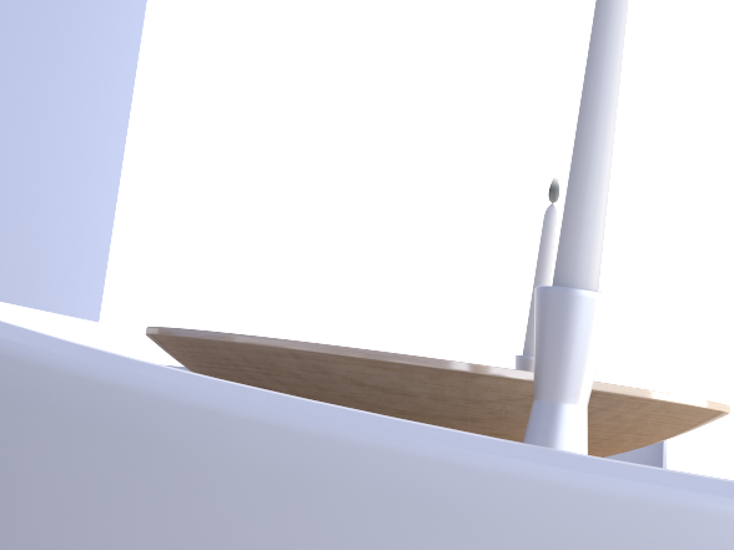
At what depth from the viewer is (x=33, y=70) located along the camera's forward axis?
2.98m

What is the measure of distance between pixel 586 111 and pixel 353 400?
283 millimetres

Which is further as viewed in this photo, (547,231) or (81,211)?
(81,211)

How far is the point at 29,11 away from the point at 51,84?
0.77 ft

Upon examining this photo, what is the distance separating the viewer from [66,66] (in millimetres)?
3191

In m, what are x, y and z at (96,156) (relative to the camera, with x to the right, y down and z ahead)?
(-0.84, -0.37, 3.48)

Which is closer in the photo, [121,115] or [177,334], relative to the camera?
[177,334]

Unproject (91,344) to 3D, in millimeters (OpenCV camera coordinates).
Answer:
(-586, 150, 2363)

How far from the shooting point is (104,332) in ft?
7.97

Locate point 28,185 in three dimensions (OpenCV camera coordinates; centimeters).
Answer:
(-92, -24, 303)

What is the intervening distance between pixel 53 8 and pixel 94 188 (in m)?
0.62

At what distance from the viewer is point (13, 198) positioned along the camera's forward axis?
2948 millimetres

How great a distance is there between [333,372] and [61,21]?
2.64m

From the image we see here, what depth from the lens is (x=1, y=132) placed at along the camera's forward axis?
112 inches

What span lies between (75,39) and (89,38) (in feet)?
0.33

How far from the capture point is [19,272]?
9.94 feet

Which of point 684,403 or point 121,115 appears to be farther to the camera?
point 121,115

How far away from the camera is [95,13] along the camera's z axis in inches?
132

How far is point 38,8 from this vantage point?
9.76 ft

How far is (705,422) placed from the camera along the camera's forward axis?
0.85 metres

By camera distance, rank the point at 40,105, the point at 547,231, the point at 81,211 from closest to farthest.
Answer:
the point at 547,231
the point at 40,105
the point at 81,211

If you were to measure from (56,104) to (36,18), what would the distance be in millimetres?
267

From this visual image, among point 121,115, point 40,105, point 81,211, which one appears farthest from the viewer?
point 121,115
